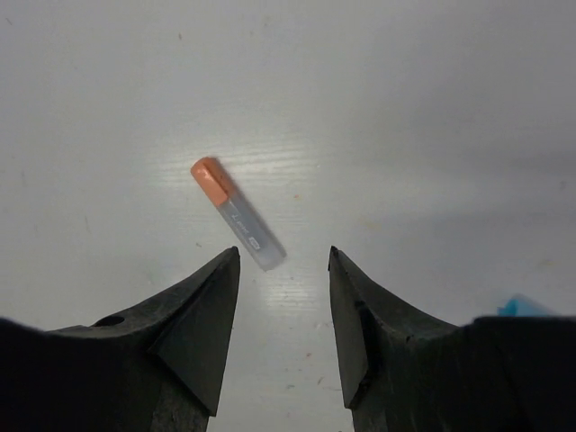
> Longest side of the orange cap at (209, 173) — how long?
Maybe 4.3 cm.
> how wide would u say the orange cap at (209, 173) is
Around 2.5 cm across.
